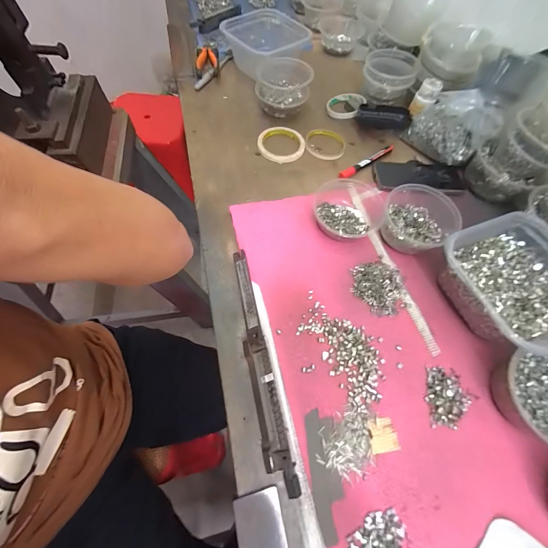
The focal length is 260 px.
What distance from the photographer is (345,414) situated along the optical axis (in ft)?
1.054

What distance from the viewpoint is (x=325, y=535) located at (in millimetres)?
271

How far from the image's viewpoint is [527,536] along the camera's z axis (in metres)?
0.267

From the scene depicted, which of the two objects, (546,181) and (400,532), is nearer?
(400,532)

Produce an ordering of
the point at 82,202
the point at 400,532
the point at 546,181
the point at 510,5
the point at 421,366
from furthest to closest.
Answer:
the point at 510,5, the point at 546,181, the point at 421,366, the point at 400,532, the point at 82,202

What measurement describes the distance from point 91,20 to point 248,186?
5.223 ft

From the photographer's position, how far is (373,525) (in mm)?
274

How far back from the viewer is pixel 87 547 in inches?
14.14

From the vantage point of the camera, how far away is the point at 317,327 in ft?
1.201

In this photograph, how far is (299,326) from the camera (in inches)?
14.45

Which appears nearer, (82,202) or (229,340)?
(82,202)

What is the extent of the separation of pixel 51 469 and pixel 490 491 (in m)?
0.515

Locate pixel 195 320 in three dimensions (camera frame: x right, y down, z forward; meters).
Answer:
(-0.312, 0.186, 1.032)

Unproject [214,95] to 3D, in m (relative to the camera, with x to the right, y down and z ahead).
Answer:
(-0.137, -0.413, 0.598)

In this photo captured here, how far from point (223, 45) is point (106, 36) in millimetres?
1190

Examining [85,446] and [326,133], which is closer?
[85,446]

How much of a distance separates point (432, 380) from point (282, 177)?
0.414 meters

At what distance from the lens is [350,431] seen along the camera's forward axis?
1.026ft

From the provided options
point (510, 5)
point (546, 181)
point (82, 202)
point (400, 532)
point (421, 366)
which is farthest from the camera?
point (510, 5)

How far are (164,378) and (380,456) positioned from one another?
1.391 feet

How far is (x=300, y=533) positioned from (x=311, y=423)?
0.344ft

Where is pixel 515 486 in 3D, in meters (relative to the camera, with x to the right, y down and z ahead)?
(0.274, 0.241, 0.293)

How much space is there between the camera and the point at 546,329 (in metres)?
0.335
